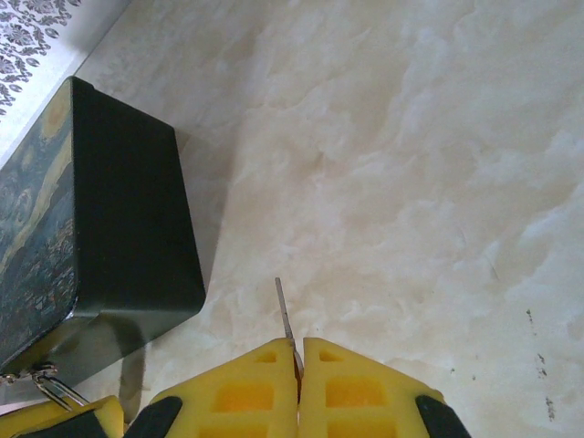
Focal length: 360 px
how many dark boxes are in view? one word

One

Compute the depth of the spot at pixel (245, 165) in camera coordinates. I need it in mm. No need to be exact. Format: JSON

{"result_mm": 249}

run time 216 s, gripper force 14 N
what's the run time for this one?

216 s

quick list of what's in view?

dark box, yellow gripper fingers, thin metal rod, marbled surface, patterned material

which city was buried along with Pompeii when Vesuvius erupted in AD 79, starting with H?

Herculaneum

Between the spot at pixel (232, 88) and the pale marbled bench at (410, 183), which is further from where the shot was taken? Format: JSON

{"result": "spot at pixel (232, 88)"}

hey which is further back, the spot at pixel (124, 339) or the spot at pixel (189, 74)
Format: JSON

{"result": "spot at pixel (189, 74)"}

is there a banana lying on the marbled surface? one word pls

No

